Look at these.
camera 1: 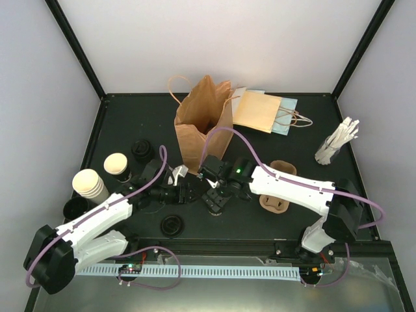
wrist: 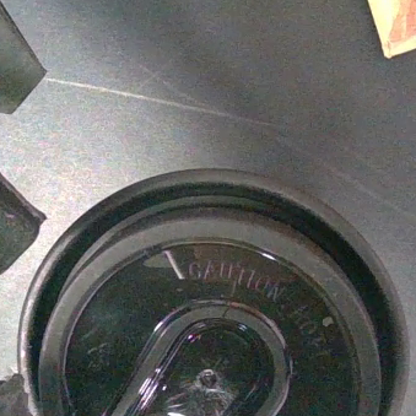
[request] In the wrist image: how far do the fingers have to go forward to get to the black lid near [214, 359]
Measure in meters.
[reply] ~0.009m
